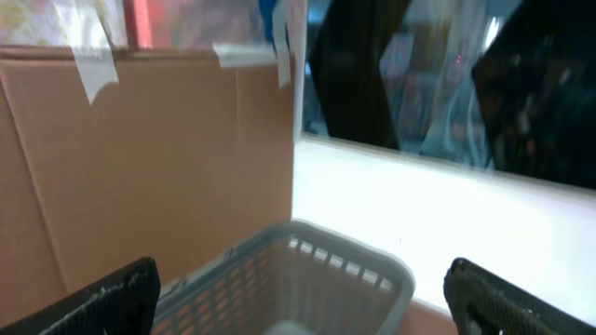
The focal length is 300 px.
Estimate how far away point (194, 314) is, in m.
0.468
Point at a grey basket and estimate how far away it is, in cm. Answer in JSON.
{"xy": [301, 283], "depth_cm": 63.4}
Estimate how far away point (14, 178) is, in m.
0.374
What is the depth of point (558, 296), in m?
0.612
